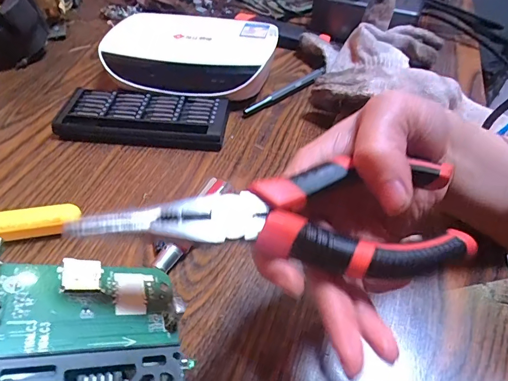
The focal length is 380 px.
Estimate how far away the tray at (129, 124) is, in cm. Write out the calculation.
Edge pixels: (58, 113), (226, 126)
True span across the view ≈ 16.3 cm
Apparent span = √((226 − 58)² + (126 − 113)²) = 169 px
Distance = focal length × true span ÷ apparent span = 380 × 16.3 ÷ 169 = 36.7 cm
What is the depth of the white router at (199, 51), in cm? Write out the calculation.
Edge pixels: (97, 48), (271, 65)
True span across the view ≈ 19.3 cm
Apparent span = √((271 − 97)² + (65 − 48)²) = 175 px
Distance = focal length × true span ÷ apparent span = 380 × 19.3 ÷ 175 = 41.9 cm
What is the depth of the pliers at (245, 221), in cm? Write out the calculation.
Edge pixels: (65, 227), (477, 243)
True span across the view ≈ 16.6 cm
Apparent span = √((477 − 65)² + (243 − 227)²) = 412 px
Distance = focal length × true span ÷ apparent span = 380 × 16.6 ÷ 412 = 15.3 cm
